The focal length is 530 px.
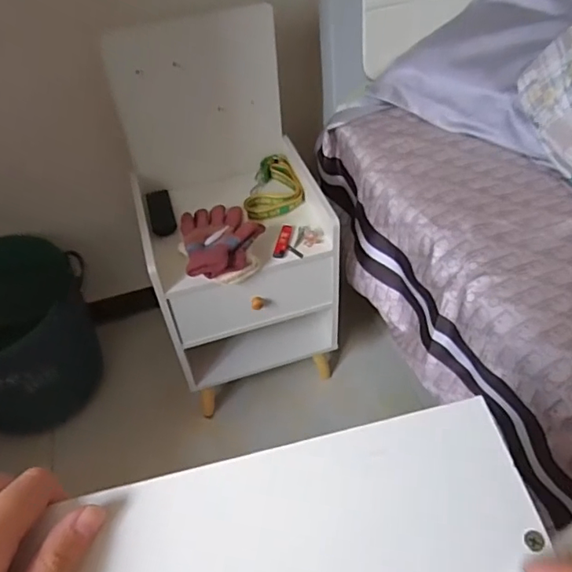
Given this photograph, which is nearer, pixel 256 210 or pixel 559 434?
pixel 559 434

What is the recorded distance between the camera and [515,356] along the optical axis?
66.1cm

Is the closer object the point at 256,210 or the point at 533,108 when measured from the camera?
the point at 533,108

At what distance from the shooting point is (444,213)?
0.793 metres

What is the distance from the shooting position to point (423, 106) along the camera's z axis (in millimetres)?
940

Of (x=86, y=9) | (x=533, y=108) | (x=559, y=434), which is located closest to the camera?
(x=559, y=434)

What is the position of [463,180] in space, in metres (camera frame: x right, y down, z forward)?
(0.288, -0.171, 0.850)

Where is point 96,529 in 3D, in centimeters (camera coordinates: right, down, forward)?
(-8.3, 10.6, 22.9)

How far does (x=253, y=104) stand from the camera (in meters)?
0.986

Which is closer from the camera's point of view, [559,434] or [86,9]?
[559,434]

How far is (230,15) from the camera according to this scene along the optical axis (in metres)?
0.884

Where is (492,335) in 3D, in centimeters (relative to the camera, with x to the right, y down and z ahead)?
(27.0, 6.5, 68.8)

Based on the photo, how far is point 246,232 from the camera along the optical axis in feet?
2.885

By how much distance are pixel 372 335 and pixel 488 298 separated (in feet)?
1.823

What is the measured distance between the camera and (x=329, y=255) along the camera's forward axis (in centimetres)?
91.7

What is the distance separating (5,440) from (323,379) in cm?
69.3

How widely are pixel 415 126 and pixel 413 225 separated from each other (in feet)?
0.847

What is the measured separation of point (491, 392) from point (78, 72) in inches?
47.34

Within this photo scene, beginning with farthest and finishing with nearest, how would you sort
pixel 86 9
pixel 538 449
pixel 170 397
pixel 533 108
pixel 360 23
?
pixel 86 9
pixel 170 397
pixel 360 23
pixel 533 108
pixel 538 449

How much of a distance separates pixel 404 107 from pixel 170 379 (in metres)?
0.729

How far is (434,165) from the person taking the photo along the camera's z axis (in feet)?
2.821

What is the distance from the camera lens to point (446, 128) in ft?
3.061

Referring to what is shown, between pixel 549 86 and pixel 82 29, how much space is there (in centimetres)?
106.7
